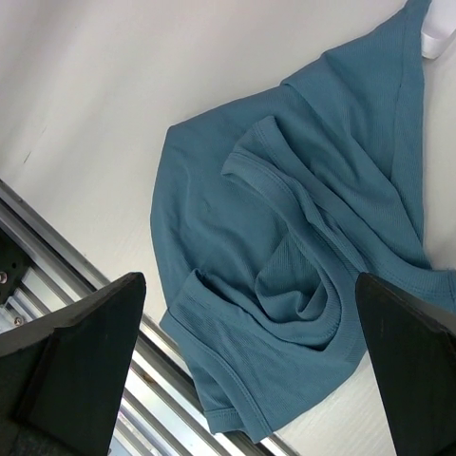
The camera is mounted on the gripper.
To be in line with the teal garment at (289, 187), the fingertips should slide 3 centimetres right.
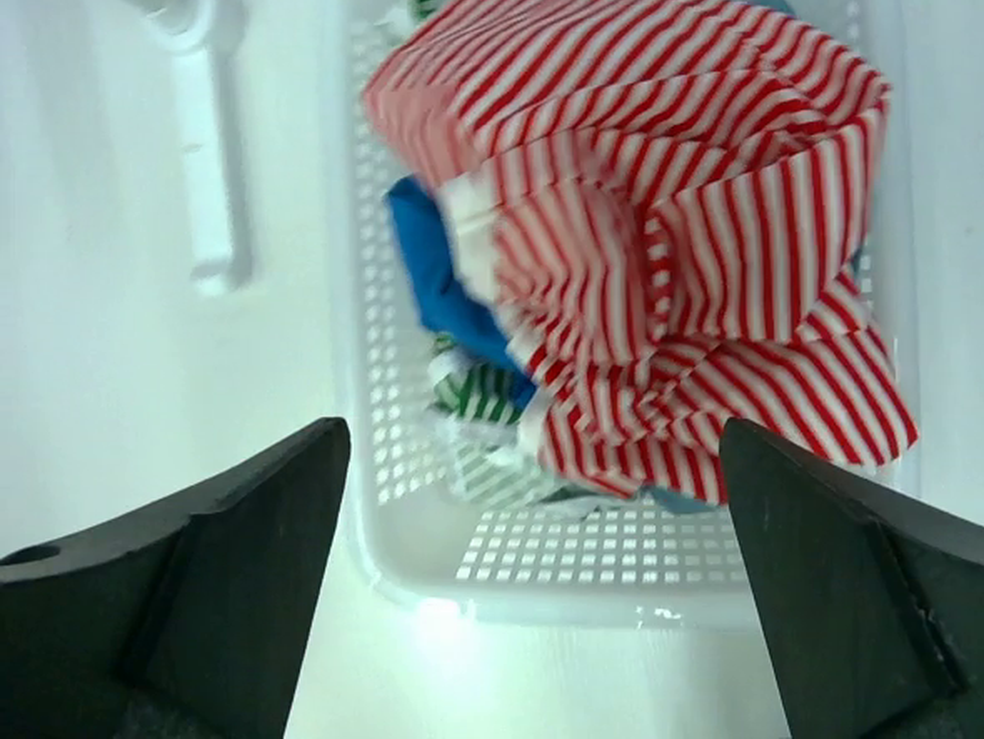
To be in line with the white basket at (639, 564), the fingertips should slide 5 centimetres right.
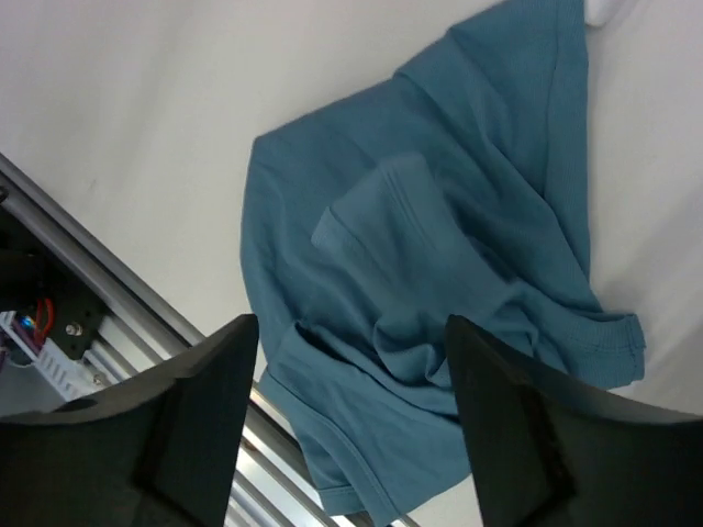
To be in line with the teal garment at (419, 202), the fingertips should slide 4 centimetres right.
